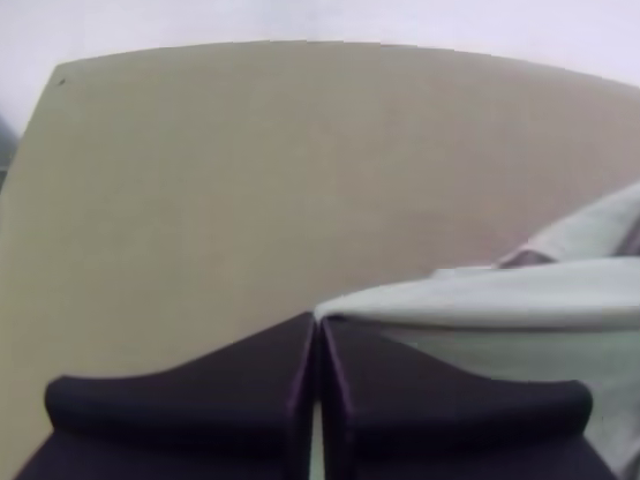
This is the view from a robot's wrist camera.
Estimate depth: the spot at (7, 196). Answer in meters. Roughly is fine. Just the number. 0.25
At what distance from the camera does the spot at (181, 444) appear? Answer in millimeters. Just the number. 41
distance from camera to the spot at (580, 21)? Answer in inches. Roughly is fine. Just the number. 13
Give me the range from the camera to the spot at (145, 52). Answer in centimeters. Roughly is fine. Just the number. 29
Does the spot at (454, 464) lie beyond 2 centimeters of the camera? Yes.
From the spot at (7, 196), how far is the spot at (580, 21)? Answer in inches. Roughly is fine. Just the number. 23
